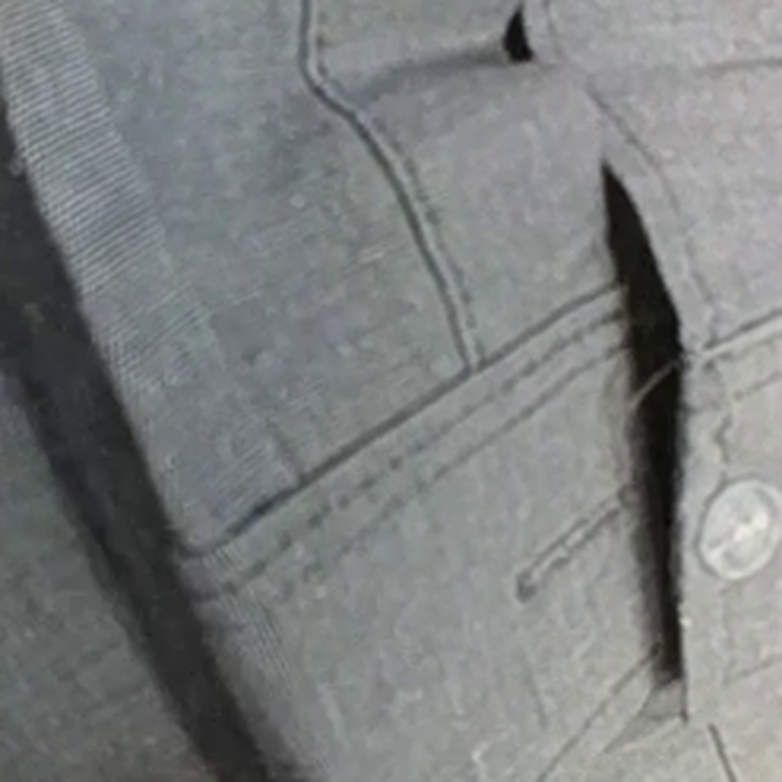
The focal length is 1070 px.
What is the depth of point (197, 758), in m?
0.103
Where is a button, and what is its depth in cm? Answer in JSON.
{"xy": [742, 527], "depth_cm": 11.7}
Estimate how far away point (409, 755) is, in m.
0.100
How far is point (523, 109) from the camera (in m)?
0.102
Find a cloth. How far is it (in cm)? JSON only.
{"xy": [372, 204], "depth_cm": 9.5}
